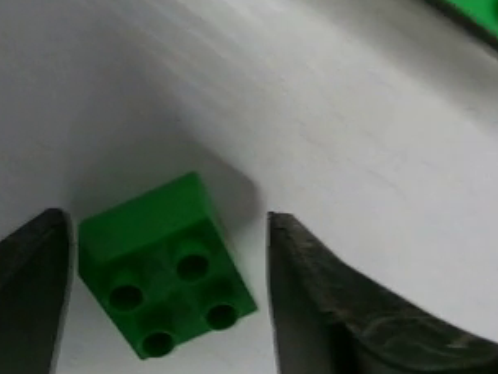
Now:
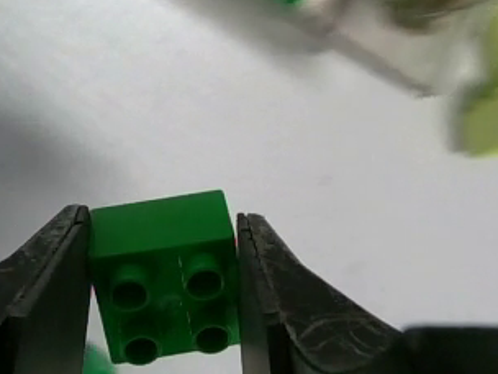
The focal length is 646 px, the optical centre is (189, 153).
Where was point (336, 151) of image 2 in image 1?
out of view
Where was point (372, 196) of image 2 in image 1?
out of view
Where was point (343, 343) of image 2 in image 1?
on the gripper
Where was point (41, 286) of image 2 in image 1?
on the gripper
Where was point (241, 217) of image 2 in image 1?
on the gripper
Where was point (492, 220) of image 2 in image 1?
out of view
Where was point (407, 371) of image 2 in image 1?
on the gripper
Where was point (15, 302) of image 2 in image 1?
on the gripper
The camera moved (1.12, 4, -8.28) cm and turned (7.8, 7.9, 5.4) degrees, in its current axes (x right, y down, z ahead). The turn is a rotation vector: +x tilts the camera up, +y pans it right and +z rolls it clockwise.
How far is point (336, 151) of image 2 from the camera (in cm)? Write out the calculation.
In image 1: out of view, so can't triangulate
Estimated depth: about 26.7 cm
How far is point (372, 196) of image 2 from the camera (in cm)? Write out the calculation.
In image 1: out of view, so can't triangulate
Estimated depth: about 28.0 cm
